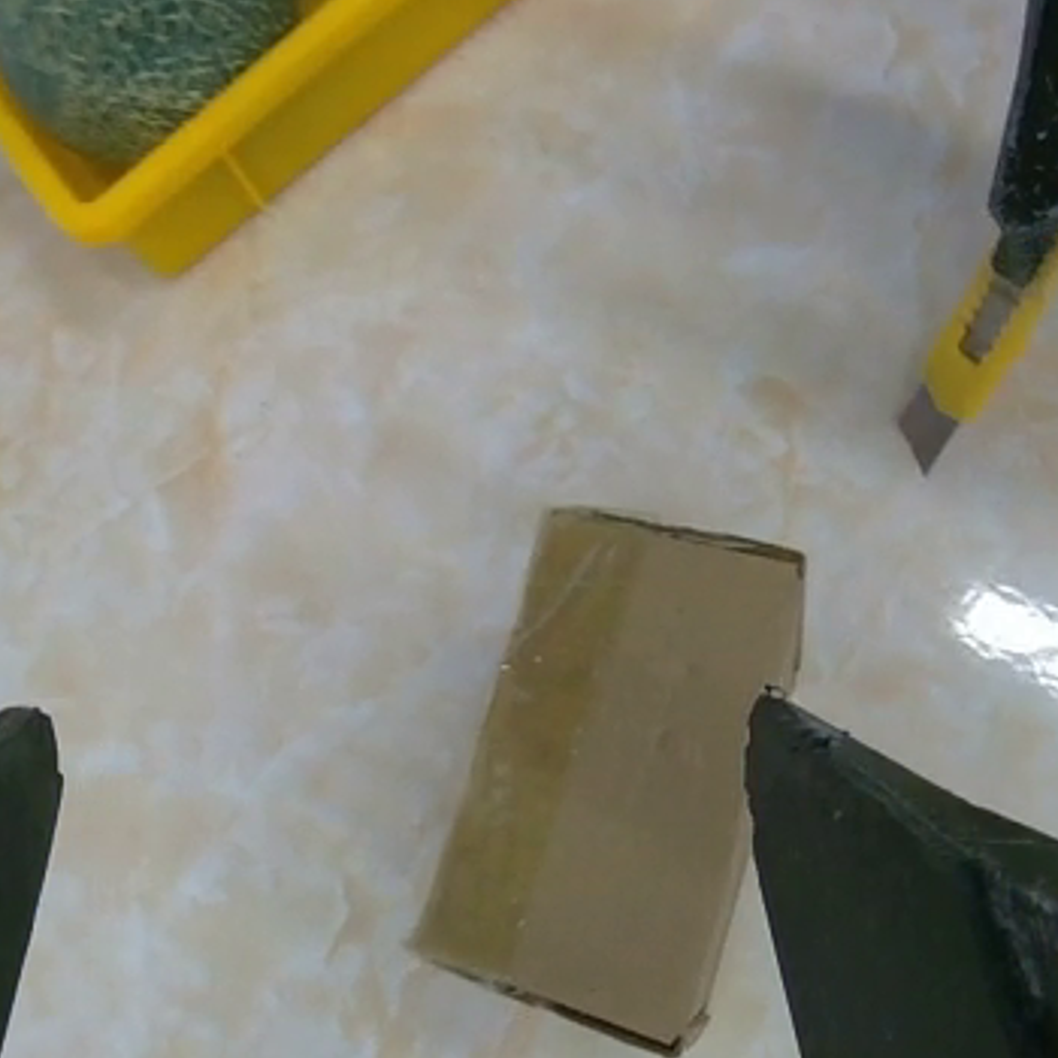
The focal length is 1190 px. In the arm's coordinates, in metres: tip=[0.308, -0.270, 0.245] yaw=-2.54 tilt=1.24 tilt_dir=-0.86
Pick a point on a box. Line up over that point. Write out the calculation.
Box: at (597, 850)
Going straight down, the gripper lands at: (576, 856)
Gap right in the image ≈ 0.004 m
Gap up in the image ≈ 0.001 m
Image right, in the arm's axes = (cos(yaw), sin(yaw)) = (cos(-2.54), sin(-2.54)) = (-0.824, -0.566)
Image up, in the arm's axes = (-sin(yaw), cos(yaw)) = (0.566, -0.824)
Move = gap right · image right + gap up · image up = 0.004 · (-0.824, -0.566) + 0.001 · (0.566, -0.824) = (-0.003, -0.003) m
New position = tip + move = (0.308, -0.270) + (-0.003, -0.003) = (0.305, -0.273) m
Length of the move = √((-0.003)² + (-0.003)²) = 0.004 m
Lined up to begin with (within 0.02 m)? 0.004 < 0.02, so yes
